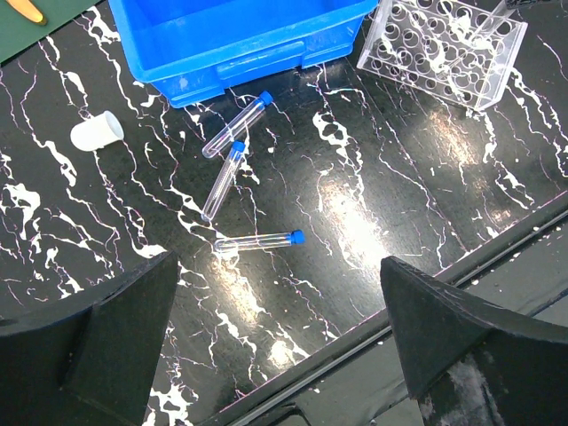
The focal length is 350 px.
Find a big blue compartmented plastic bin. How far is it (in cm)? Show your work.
Location: (192, 48)
Endpoints: (125, 53), (349, 53)
Size in the image = 349 − 125 = 224 px
True size ≈ 20.4 cm
Distance from the camera = focal length × true size ÷ size in the image = 350 × 20.4 ÷ 224 = 31.9 cm
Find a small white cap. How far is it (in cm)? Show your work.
Location: (101, 130)
Endpoints: (74, 144), (118, 122)
Size in the image = √((118 − 74)² + (144 − 122)²) = 49 px
True size ≈ 4.6 cm
Distance from the camera = focal length × true size ÷ size in the image = 350 × 4.6 ÷ 49 = 32.9 cm
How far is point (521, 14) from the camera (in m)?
0.345
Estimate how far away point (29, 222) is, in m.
0.349
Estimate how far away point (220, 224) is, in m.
0.348
